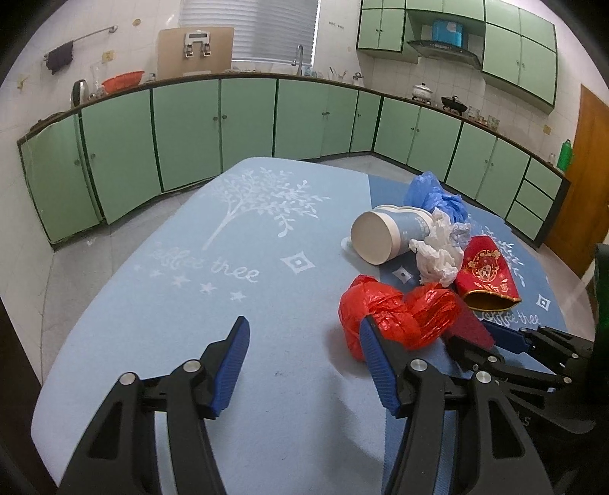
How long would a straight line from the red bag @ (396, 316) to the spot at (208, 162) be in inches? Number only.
61.2
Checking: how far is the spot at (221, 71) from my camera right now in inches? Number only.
44.5
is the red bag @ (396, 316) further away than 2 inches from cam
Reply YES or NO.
YES
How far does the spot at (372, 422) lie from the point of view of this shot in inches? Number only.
4.4
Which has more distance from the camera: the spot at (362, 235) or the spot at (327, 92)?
spot at (327, 92)
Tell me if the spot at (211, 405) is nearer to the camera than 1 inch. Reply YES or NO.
NO
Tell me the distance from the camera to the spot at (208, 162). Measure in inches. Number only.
53.2
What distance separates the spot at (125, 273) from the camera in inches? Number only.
7.1
